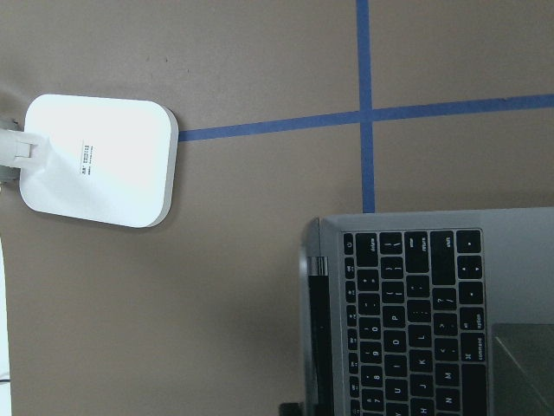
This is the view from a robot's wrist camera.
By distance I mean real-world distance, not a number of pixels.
<question>Kindly provide the distance between the spot at pixel (429,297) and the spot at pixel (122,284).</question>
<answer>approx. 28.9 centimetres</answer>
<question>Identify whichever of the spot at pixel (222,307) and the spot at pixel (482,207) lies farther from the camera.</question>
<answer>the spot at pixel (222,307)</answer>
<question>please estimate depth for the spot at pixel (467,377)</question>
<answer>approx. 30.6 centimetres</answer>
<question>Measure how far the spot at pixel (482,207) and the spot at pixel (153,40) are from each other.</question>
<answer>approx. 33.4 centimetres</answer>
